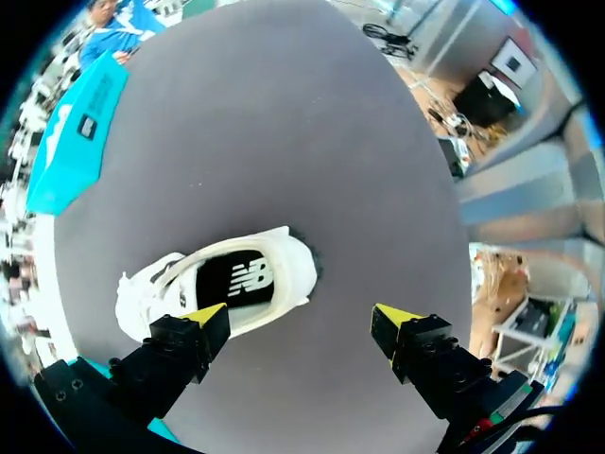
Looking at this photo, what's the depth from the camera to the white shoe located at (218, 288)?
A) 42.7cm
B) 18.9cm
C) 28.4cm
B
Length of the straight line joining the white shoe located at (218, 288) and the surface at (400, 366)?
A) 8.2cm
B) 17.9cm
B
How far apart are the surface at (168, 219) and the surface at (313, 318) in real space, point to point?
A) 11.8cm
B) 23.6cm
B
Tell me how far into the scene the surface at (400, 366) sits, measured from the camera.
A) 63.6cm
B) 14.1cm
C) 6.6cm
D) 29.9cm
C
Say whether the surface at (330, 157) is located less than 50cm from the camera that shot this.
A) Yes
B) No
A
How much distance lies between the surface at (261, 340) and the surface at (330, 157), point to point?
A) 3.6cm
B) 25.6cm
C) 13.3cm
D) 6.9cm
B
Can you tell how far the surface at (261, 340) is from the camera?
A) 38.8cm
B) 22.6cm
B
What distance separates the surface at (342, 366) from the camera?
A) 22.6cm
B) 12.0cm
A
